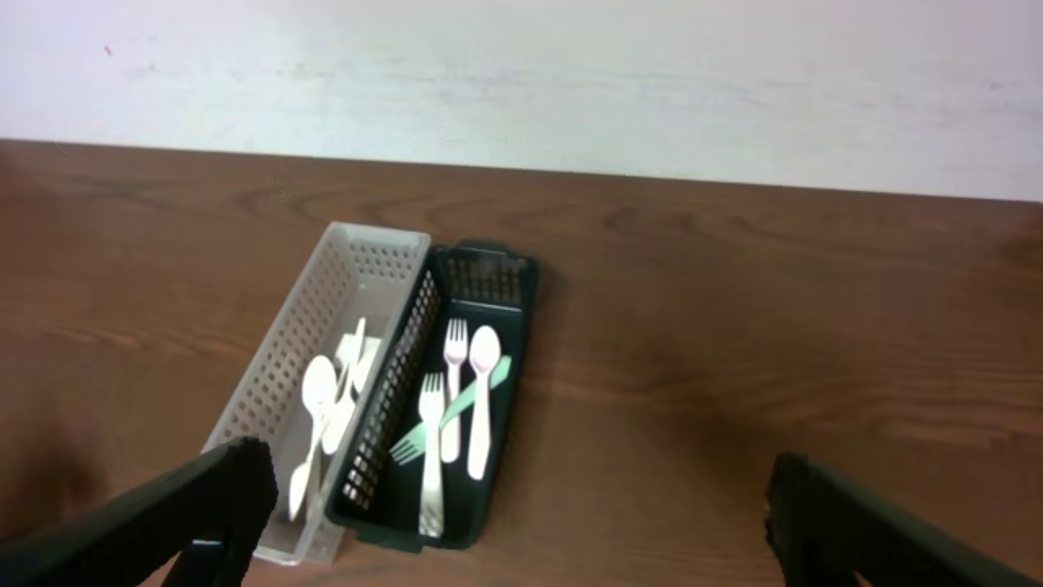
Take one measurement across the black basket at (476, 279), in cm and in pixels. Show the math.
True size ≈ 30.0 cm
Edge pixels: (395, 548), (486, 243)
Apparent size = √((486 - 395)² + (548 - 243)²) = 318 px
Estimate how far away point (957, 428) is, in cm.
51.3
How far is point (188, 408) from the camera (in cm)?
57.5
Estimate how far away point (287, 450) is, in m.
0.540
